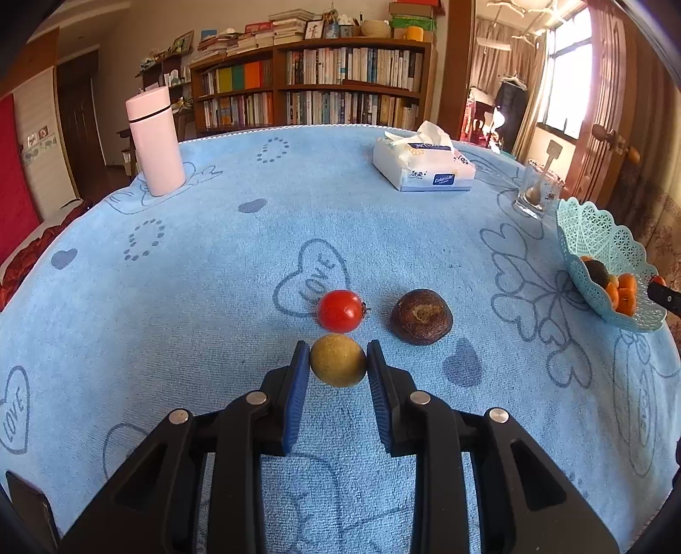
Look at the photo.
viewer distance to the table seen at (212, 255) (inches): 8.3
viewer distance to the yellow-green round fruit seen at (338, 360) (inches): 4.5
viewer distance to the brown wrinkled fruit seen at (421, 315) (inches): 6.3
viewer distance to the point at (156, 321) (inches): 6.4
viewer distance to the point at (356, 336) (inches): 6.7
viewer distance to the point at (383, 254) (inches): 8.9
